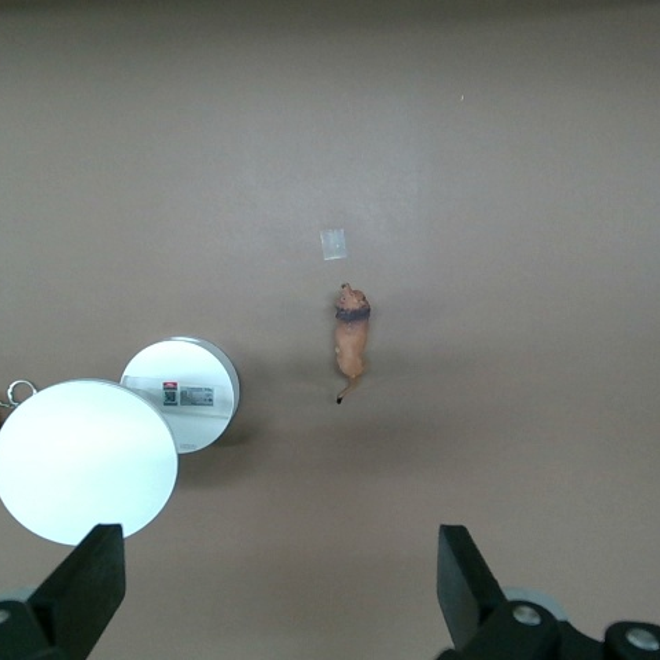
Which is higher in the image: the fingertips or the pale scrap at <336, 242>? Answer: the pale scrap at <336, 242>
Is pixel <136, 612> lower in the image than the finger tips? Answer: yes
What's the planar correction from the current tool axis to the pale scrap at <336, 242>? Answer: right by 3.0 centimetres, up by 12.4 centimetres
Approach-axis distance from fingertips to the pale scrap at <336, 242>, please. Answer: 40.1 centimetres
